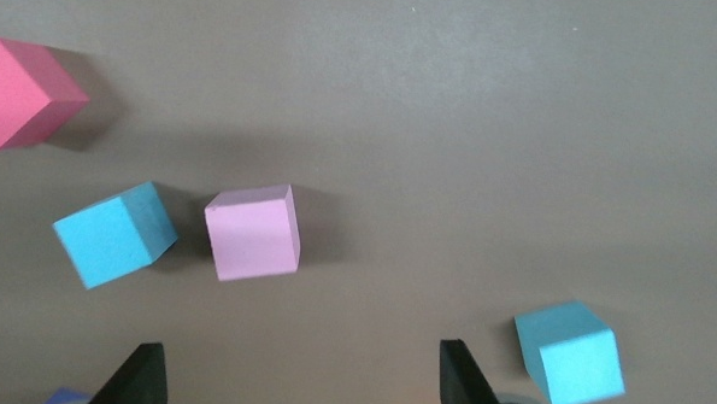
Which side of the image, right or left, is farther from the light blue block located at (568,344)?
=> left
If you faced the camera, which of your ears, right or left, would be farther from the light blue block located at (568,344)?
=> right
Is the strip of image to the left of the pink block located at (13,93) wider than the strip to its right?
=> no
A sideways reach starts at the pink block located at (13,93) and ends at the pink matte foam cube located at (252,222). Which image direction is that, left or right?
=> right
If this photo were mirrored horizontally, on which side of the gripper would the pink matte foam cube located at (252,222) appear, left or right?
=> right
